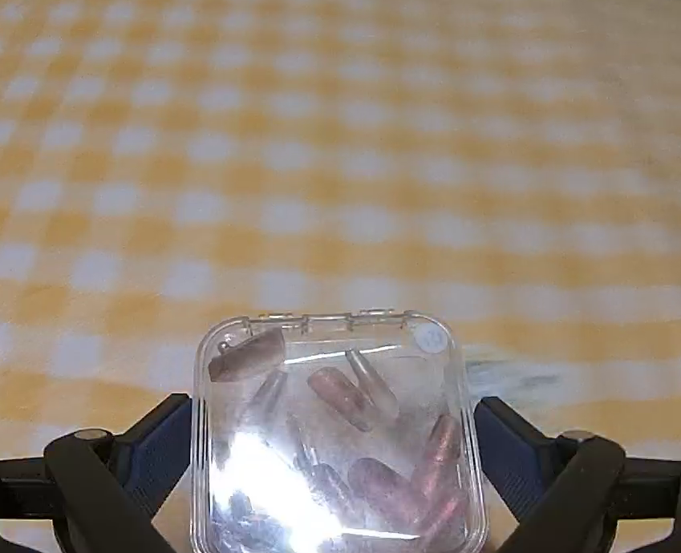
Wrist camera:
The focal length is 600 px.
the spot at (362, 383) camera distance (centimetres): 13.7
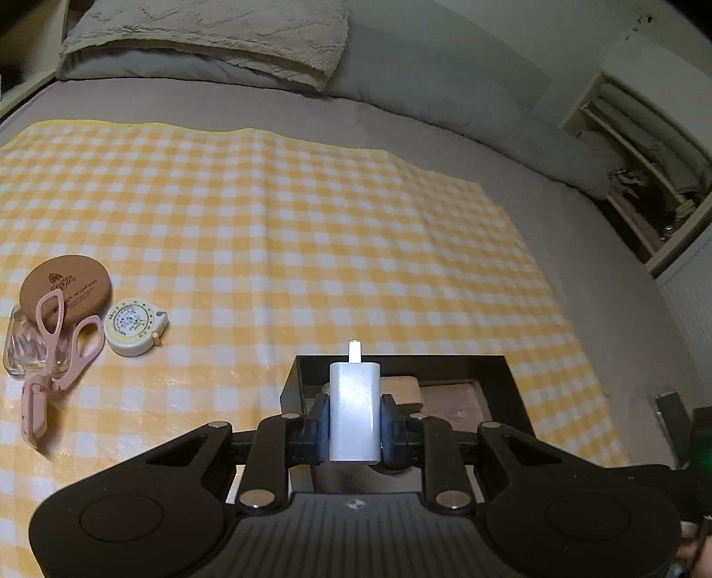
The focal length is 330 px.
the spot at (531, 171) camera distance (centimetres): 96.5
